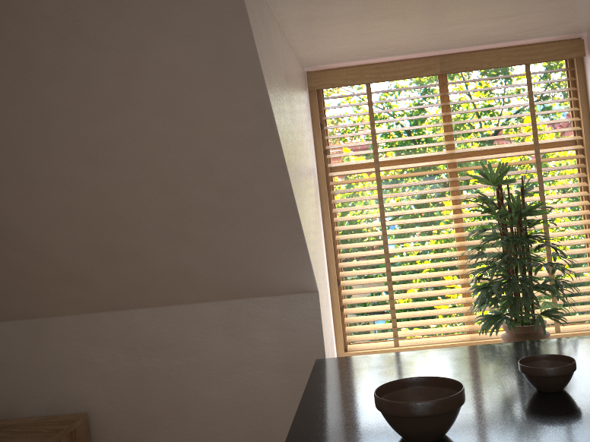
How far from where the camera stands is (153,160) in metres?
2.36

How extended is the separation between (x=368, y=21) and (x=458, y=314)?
5.61ft

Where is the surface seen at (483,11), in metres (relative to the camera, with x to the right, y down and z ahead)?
(0.78, -0.87, 2.73)

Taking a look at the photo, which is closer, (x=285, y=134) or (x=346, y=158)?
(x=285, y=134)

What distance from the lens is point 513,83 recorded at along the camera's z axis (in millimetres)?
3552

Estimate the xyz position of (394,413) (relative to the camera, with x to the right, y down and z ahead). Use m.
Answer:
(0.22, 0.42, 1.48)

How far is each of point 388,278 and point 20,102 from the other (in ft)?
6.76

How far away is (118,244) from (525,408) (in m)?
1.72

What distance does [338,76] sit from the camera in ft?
11.5

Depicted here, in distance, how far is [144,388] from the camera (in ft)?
10.3

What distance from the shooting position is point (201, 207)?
257 cm

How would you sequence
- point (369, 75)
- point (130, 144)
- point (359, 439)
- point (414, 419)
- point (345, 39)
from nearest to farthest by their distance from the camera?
point (414, 419) < point (359, 439) < point (130, 144) < point (345, 39) < point (369, 75)

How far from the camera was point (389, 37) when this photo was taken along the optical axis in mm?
3023

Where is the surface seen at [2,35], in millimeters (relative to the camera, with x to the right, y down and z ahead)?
(-840, -535, 1942)

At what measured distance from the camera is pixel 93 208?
8.42 ft

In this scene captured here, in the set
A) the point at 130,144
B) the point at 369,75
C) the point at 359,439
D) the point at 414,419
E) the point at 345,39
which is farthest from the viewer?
the point at 369,75

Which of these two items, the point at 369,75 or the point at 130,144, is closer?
the point at 130,144

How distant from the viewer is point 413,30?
9.64ft

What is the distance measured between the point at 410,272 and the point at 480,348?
135 centimetres

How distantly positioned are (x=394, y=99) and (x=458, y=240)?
0.83 meters

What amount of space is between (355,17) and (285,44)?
309 millimetres

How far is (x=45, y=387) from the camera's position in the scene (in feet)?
10.5

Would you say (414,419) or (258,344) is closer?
(414,419)
